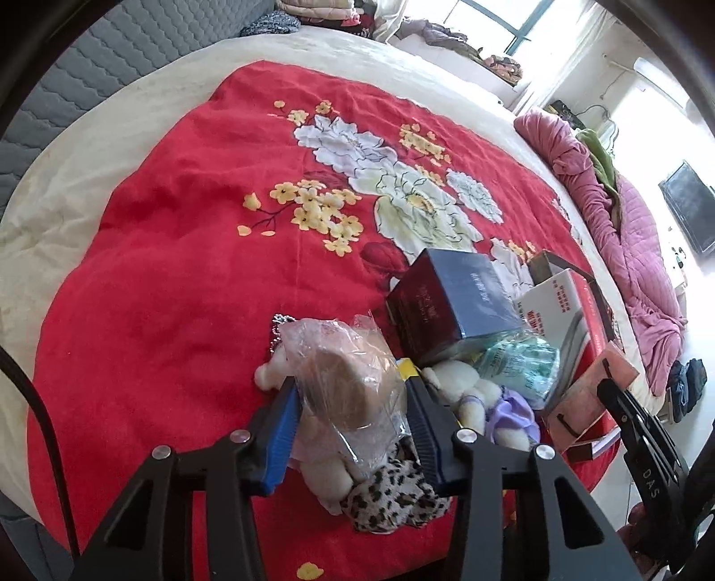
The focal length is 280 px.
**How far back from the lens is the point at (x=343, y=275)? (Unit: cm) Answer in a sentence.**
From the lens, the point at (x=343, y=275) is about 22.1 cm away.

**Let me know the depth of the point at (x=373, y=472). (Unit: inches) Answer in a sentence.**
The distance between the lens and the point at (x=373, y=472) is 4.7 in.

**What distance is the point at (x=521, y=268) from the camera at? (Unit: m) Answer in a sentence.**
In camera coordinates, the point at (x=521, y=268) has a depth of 0.328 m.

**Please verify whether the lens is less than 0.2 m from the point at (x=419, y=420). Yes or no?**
yes

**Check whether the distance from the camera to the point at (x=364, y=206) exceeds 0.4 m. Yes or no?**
no

